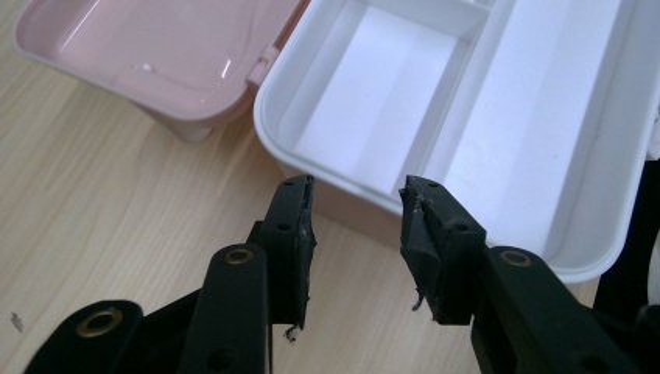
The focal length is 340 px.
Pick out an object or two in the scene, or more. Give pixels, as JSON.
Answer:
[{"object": "lid", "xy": [156, 47]}]

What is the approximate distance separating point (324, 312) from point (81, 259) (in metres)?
0.189

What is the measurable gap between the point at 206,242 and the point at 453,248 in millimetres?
222

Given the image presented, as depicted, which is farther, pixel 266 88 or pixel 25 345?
pixel 25 345

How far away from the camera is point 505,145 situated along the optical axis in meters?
0.176

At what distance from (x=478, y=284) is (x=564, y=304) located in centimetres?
2.0

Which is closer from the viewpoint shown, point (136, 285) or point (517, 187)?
point (517, 187)

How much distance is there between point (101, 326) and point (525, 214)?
0.175m

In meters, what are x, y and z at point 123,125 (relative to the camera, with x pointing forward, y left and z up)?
(0.283, 0.174, 0.052)

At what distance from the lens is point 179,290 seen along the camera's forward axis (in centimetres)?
25.0

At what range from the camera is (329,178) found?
0.137 meters

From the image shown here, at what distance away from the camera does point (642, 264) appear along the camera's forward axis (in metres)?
0.256

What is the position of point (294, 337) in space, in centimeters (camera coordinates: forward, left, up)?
(24.0, 2.5, -10.7)

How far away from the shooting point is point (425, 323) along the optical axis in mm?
245

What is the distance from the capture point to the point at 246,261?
0.071 meters

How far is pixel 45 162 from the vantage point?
0.900 ft

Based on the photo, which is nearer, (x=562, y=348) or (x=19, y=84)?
(x=562, y=348)

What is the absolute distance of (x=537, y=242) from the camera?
0.163 m
